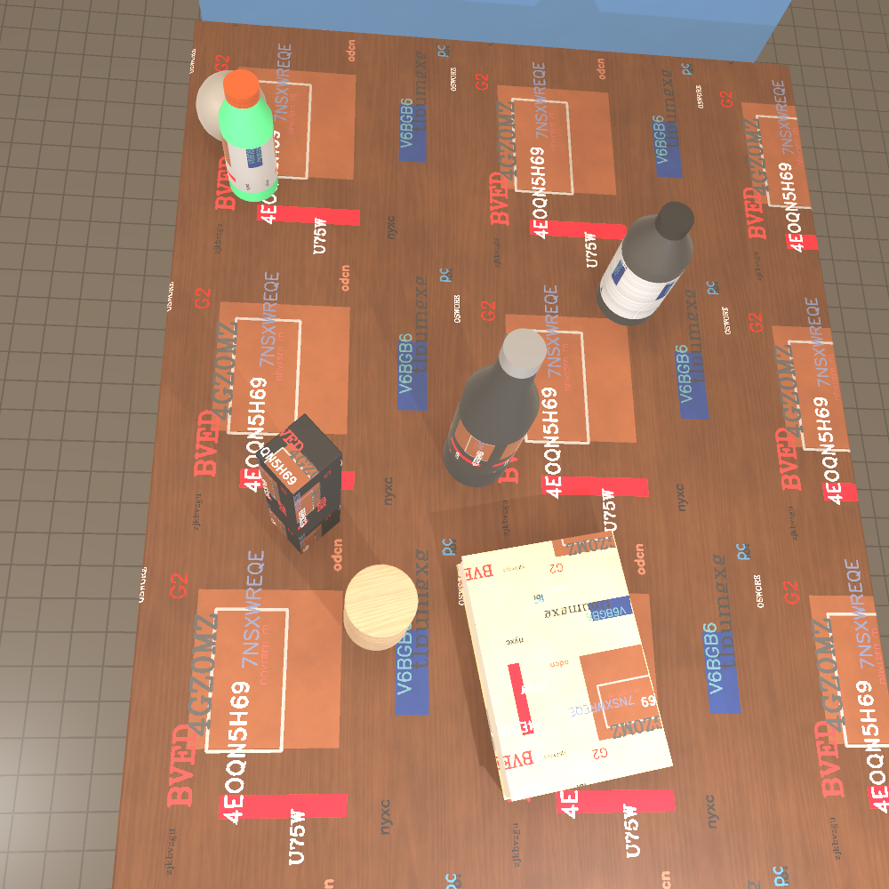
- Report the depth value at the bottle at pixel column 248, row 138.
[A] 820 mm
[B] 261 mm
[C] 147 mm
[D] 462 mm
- A
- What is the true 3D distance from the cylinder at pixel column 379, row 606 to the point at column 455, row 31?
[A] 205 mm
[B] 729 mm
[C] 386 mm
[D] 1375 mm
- B
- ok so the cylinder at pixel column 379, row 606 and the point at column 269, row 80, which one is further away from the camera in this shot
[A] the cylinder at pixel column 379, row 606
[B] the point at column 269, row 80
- B
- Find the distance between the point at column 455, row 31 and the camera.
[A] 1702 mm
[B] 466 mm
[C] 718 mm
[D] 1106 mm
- D
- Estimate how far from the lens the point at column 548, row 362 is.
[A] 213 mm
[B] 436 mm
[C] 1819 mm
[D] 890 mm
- D
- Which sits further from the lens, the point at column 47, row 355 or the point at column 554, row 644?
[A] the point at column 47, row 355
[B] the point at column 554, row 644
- A
